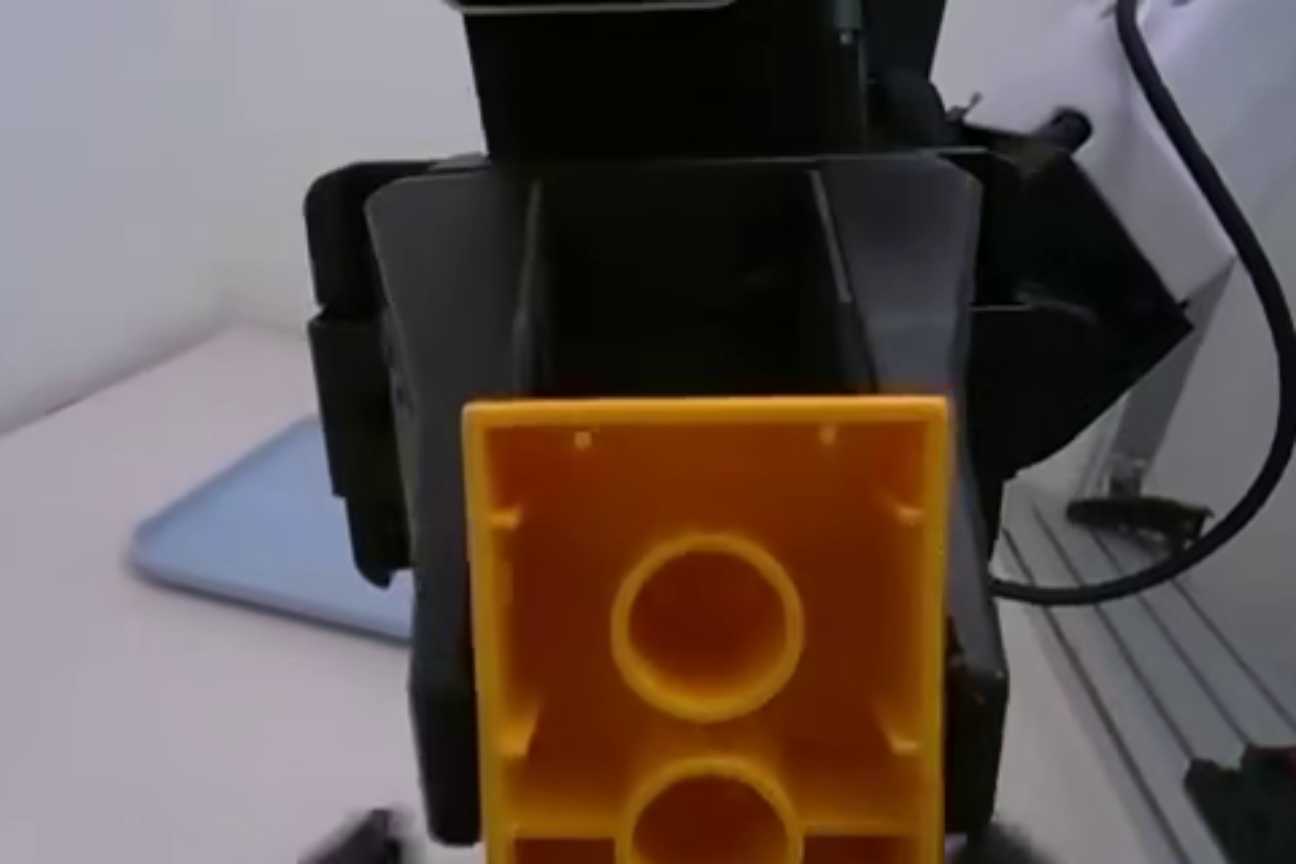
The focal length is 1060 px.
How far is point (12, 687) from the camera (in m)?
0.430
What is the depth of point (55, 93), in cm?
64.7
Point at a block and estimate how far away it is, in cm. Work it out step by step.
Pixel: (706, 576)
Edge pixels: (481, 760), (940, 760)
Apparent span = 940 - 481 = 459 px
True span ≈ 3.4 cm
Distance from the camera = focal length * true span / apparent span = 1060 * 3.4 / 459 = 7.9 cm
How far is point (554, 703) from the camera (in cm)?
8.6
